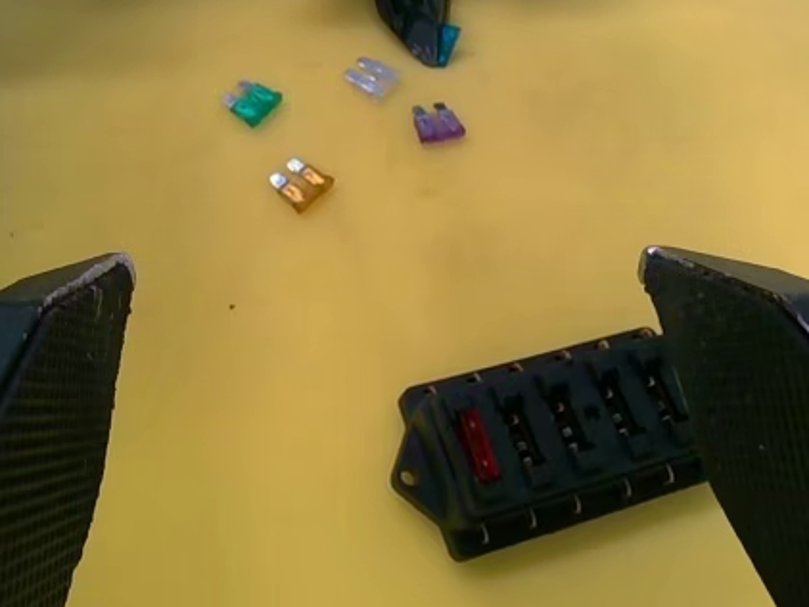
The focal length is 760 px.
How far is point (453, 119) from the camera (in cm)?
30.3
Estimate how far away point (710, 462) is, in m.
0.089
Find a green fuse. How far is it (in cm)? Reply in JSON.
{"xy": [255, 100], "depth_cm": 29.6}
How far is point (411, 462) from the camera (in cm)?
22.2
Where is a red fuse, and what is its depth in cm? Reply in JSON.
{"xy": [472, 433], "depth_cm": 20.5}
